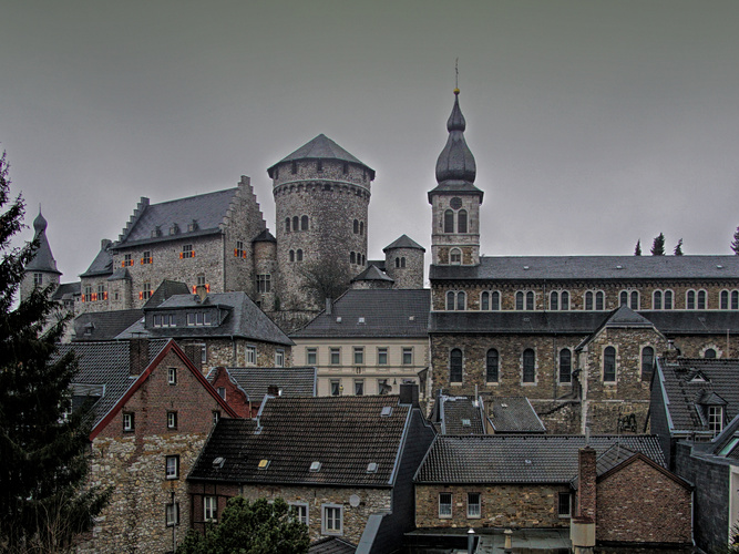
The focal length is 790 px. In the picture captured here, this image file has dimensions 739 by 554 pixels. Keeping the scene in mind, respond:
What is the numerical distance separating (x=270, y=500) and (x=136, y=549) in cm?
359

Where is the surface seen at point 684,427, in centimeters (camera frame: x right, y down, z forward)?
(942, 450, 2298)

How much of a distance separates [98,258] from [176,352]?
56256 millimetres

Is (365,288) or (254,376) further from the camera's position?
(365,288)

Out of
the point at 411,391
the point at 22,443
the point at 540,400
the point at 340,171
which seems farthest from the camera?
the point at 340,171

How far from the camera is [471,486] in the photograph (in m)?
22.2

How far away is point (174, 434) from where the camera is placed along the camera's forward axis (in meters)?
22.9

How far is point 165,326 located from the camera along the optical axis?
1791 inches

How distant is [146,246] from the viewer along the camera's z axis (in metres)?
69.3

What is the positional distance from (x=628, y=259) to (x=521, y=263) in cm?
666

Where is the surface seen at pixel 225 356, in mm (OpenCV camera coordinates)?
(-7637, 4235, 43014)

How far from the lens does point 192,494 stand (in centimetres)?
2308

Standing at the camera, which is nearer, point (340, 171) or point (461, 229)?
point (461, 229)

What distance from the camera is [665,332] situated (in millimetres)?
43380

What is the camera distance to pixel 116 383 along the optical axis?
22033mm

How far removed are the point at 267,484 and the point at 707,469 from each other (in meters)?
11.8

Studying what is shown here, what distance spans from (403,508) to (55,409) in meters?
10.1

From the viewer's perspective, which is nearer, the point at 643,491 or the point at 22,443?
the point at 22,443

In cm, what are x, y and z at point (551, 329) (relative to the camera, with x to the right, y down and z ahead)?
(1033, 299, 4415)

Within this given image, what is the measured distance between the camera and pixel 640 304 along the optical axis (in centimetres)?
4538

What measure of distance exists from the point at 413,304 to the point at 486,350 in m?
6.51

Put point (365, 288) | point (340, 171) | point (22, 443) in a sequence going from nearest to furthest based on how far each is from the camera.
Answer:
point (22, 443), point (365, 288), point (340, 171)

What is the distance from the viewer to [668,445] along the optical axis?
76.4ft
